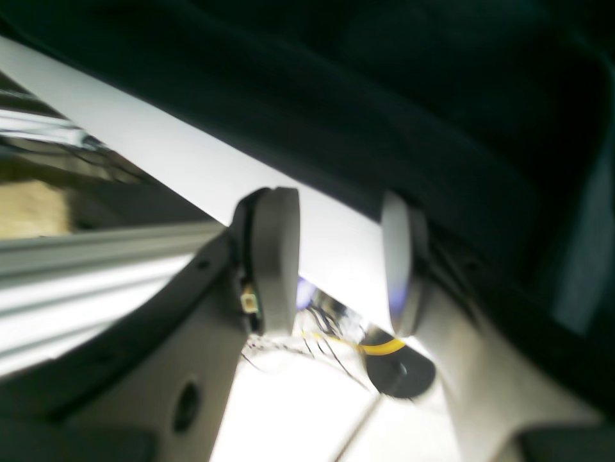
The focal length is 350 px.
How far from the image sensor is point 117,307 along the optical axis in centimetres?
26.2

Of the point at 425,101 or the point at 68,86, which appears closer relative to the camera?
the point at 425,101

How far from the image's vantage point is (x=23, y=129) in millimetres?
762

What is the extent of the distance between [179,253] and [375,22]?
0.217 metres

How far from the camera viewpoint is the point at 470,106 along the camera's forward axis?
0.155 m

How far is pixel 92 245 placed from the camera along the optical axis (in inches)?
10.41

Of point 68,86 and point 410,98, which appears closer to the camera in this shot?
point 410,98

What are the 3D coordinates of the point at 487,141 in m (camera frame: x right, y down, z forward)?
(0.082, -0.041, 0.153)

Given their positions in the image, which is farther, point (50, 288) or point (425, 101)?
point (50, 288)

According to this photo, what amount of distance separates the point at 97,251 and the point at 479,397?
267 mm

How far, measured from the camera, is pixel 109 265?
25.5cm

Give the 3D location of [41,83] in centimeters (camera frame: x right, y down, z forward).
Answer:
(-23.4, -13.1, 33.1)

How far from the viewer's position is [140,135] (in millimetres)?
268

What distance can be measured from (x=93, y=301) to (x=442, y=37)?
0.262 m

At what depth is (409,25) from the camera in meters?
0.160

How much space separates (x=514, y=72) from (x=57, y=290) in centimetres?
27.9

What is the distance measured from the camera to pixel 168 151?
0.254 m

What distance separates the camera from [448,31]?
0.503 ft

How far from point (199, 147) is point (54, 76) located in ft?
0.593

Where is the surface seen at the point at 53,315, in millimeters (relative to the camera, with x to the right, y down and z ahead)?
(-158, 53, 234)

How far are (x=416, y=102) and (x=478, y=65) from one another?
0.110 ft
